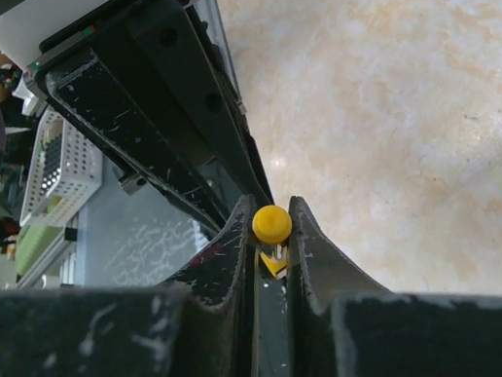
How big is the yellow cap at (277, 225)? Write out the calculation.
Real size: about 1.0 cm
Endpoints: (253, 225), (291, 225)
Size in the image = 291 - 253 = 38 px
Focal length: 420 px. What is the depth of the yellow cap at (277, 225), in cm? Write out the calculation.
Depth = focal length * real size / size in the image = 420 * 1.0 / 38 = 11.1 cm
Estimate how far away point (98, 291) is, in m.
0.034
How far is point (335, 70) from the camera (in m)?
0.458
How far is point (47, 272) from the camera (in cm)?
88.8
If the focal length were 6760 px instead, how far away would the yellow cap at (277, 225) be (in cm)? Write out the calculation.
Depth = focal length * real size / size in the image = 6760 * 1.0 / 38 = 177.9 cm
